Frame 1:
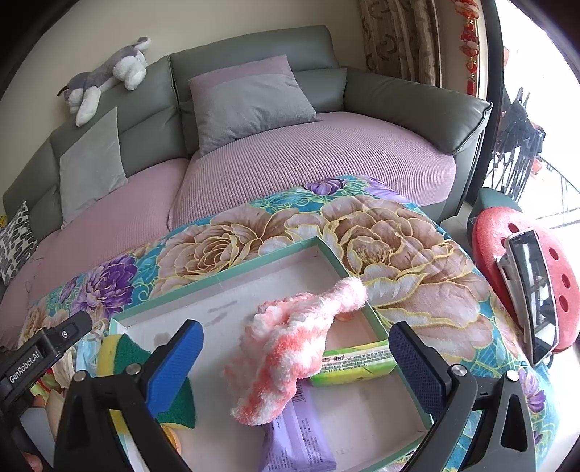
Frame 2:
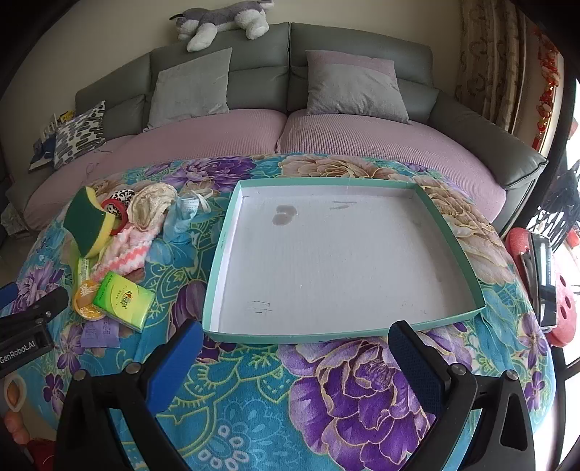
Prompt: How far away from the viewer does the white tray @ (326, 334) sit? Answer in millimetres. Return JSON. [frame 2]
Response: {"result_mm": 171}

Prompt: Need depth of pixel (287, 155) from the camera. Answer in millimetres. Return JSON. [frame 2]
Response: {"result_mm": 431}

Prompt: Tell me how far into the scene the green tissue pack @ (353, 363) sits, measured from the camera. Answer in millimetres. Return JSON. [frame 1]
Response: {"result_mm": 135}

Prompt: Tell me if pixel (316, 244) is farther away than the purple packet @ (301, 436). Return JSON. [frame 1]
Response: {"result": true}

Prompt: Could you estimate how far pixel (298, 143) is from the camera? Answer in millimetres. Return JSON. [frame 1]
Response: {"result_mm": 512}

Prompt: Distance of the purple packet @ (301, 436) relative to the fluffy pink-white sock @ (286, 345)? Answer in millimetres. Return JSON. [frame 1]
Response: {"result_mm": 86}

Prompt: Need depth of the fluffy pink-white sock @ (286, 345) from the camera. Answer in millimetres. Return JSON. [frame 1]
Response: {"result_mm": 116}

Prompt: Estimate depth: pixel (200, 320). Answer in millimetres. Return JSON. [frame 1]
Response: {"result_mm": 225}

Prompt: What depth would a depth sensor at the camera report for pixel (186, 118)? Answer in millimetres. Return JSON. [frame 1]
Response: {"result_mm": 693}

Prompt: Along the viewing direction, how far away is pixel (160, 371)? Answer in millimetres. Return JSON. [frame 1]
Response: {"result_mm": 66}

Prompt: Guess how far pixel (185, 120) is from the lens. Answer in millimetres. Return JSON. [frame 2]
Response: {"result_mm": 688}

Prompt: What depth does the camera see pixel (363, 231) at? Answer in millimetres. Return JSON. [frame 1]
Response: {"result_mm": 272}

